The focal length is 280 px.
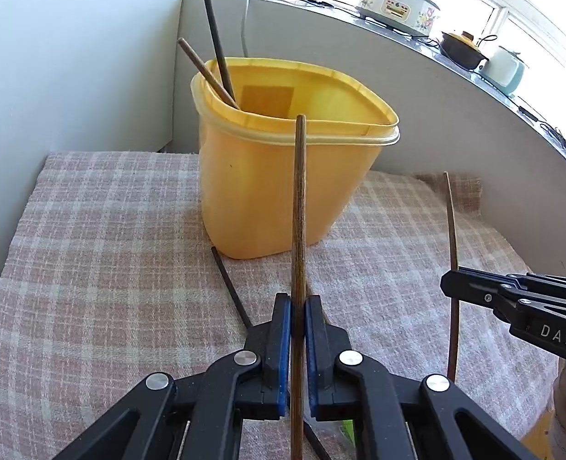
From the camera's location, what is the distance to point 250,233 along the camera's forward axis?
0.213 meters

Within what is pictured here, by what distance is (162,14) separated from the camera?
1.034 feet

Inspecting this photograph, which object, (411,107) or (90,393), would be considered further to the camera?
(411,107)

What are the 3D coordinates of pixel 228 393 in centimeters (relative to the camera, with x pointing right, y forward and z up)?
(-1.5, 6.4, -4.3)

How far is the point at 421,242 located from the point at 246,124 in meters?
0.270

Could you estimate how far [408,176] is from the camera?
40.9 centimetres

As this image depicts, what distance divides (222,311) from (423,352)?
7.23 inches

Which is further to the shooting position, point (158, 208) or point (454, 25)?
point (454, 25)

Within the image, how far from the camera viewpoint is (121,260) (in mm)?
213

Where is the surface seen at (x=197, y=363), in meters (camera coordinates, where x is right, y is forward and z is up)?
(-0.061, 0.178, -0.094)

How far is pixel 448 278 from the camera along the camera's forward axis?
16.5 cm

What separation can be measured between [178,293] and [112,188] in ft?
0.473

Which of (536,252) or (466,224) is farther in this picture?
(536,252)

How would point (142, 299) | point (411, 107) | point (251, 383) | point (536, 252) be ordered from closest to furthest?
point (251, 383)
point (142, 299)
point (411, 107)
point (536, 252)

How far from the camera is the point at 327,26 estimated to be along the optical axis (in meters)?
0.318

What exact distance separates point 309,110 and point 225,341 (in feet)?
0.709

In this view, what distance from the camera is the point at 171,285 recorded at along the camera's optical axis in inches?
8.32

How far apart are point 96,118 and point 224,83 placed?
266 millimetres

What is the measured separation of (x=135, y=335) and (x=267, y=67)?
0.776ft

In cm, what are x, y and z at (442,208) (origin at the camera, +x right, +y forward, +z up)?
(23.9, 37.6, 3.3)

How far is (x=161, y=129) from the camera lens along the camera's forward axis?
0.498 metres

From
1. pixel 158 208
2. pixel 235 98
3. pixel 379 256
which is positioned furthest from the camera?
pixel 379 256

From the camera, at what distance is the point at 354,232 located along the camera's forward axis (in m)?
0.300
